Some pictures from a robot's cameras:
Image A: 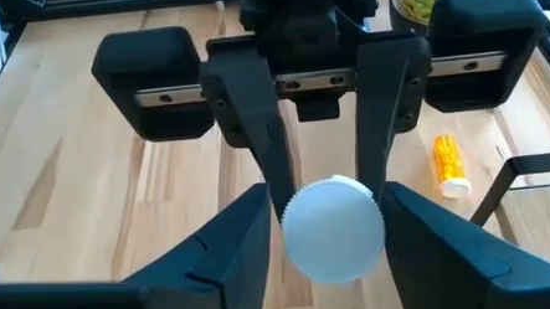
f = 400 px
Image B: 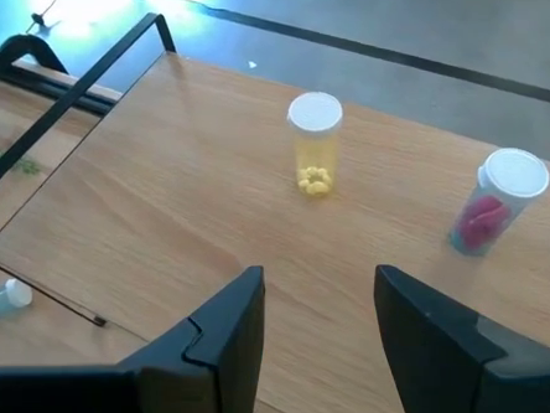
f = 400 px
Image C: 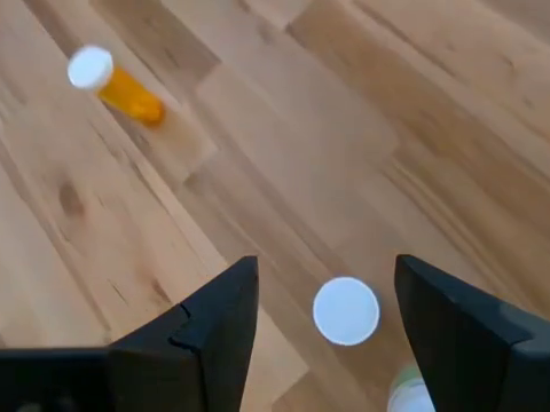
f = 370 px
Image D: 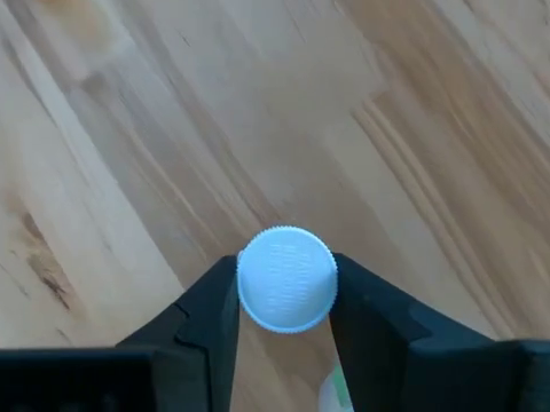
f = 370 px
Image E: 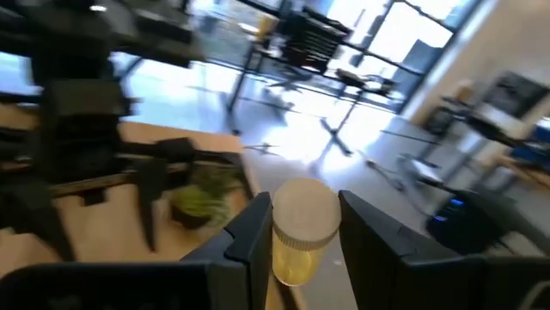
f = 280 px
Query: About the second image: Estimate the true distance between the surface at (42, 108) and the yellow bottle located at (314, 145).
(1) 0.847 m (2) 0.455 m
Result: 2
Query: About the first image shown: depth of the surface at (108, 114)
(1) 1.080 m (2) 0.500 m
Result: 2
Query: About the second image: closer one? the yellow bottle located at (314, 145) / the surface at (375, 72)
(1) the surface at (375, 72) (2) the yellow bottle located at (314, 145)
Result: 2
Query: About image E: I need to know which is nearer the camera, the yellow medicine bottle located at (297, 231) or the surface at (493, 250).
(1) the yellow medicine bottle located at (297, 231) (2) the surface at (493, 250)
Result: 1
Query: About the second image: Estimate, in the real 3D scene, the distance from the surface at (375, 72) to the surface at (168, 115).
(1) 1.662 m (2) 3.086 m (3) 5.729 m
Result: 1
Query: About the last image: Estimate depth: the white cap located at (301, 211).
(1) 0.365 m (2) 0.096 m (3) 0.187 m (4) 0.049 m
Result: 2
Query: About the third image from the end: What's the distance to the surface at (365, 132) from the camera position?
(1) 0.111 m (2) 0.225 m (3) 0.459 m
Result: 2
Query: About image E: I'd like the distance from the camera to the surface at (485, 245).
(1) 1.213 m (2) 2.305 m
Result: 2
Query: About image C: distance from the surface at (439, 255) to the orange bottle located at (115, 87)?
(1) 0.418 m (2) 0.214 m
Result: 2
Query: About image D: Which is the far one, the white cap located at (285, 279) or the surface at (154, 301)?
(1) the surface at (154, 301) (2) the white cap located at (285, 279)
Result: 1
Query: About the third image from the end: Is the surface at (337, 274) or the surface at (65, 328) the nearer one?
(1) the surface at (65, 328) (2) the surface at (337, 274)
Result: 2
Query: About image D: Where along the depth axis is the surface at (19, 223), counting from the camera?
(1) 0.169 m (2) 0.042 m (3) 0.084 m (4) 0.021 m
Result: 1
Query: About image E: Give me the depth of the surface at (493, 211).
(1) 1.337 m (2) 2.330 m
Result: 2
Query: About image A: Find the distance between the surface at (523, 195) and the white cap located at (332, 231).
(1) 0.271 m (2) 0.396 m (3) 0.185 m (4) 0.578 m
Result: 3
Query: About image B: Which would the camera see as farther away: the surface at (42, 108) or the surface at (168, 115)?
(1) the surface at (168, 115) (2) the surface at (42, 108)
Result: 2
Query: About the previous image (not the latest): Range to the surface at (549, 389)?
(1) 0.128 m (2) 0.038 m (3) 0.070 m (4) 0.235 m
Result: 2
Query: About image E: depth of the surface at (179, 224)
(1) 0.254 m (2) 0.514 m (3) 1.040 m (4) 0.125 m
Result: 2
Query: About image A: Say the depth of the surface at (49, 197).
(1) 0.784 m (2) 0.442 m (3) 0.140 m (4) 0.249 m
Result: 2
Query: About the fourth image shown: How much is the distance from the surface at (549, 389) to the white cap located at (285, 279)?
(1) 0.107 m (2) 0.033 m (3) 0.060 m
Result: 3
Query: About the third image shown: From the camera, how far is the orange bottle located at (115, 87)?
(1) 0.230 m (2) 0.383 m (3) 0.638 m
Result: 1
